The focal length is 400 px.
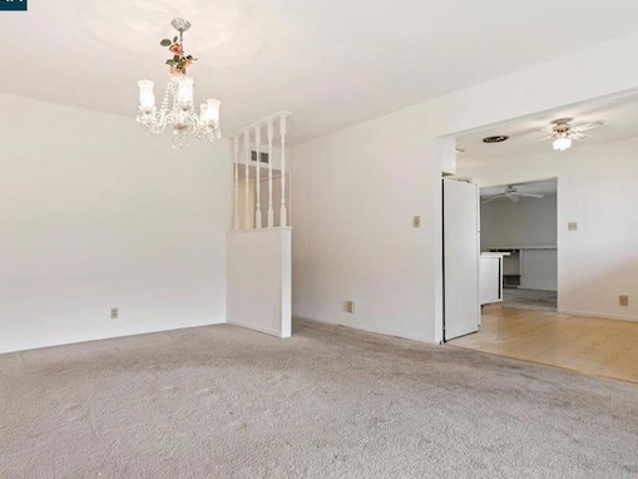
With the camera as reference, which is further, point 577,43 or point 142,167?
point 142,167

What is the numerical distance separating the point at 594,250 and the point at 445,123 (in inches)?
132

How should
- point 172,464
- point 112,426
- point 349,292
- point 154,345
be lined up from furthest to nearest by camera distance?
1. point 349,292
2. point 154,345
3. point 112,426
4. point 172,464

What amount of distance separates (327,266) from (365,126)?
1.79m

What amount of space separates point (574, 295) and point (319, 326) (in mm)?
3757

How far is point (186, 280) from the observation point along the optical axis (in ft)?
15.8

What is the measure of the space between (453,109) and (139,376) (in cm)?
357

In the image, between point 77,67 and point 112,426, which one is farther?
point 77,67

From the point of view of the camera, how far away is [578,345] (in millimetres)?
4031

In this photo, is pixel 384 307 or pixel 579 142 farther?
pixel 579 142

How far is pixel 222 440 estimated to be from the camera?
1925 millimetres

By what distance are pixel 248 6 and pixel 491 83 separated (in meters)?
2.28

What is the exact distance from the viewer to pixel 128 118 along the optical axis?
4.40 m

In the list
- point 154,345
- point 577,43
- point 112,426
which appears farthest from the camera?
point 154,345

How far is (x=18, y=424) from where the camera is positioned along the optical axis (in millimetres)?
2059

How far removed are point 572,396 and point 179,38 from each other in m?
3.44

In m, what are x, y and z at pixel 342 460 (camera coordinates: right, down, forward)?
(0.10, 0.97, 1.77)

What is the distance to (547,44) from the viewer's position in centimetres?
305

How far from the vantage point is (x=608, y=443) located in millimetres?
1989

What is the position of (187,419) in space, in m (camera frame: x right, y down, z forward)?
(-0.72, 0.99, 2.16)

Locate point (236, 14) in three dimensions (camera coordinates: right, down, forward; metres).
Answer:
(-0.52, -1.40, 2.50)

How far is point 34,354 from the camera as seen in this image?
3.48 metres

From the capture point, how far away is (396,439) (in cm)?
198
